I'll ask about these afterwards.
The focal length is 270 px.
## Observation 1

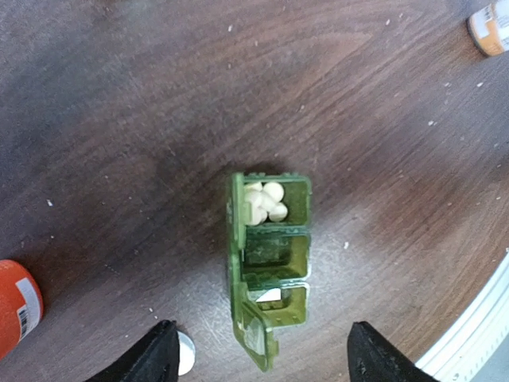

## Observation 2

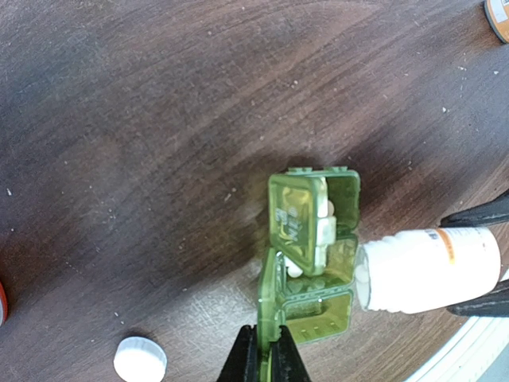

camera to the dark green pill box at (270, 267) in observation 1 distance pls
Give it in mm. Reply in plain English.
The depth of the dark green pill box at (270, 267) in observation 1 is 157 millimeters.

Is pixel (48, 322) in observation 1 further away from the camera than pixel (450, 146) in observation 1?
Nope.

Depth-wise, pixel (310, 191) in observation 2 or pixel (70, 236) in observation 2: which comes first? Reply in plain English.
Of pixel (310, 191) in observation 2 and pixel (70, 236) in observation 2, the one in front from the camera's view is pixel (310, 191) in observation 2.

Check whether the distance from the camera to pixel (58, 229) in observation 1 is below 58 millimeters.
Nope.

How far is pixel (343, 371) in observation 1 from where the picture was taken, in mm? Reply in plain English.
Pixel (343, 371) in observation 1 lies at roughly 176 millimeters from the camera.

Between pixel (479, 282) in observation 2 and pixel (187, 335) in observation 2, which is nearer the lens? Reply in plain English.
Depth-wise, of pixel (187, 335) in observation 2 and pixel (479, 282) in observation 2, the nearer is pixel (479, 282) in observation 2.

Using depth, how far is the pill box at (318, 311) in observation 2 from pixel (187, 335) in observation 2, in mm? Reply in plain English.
Going straight from the pill box at (318, 311) in observation 2 to pixel (187, 335) in observation 2 covers 73 millimeters.

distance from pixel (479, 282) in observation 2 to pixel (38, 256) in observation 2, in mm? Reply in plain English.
Pixel (479, 282) in observation 2 and pixel (38, 256) in observation 2 sit about 210 millimeters from each other.

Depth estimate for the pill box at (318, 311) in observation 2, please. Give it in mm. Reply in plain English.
The camera sees the pill box at (318, 311) in observation 2 at a depth of 127 millimeters.

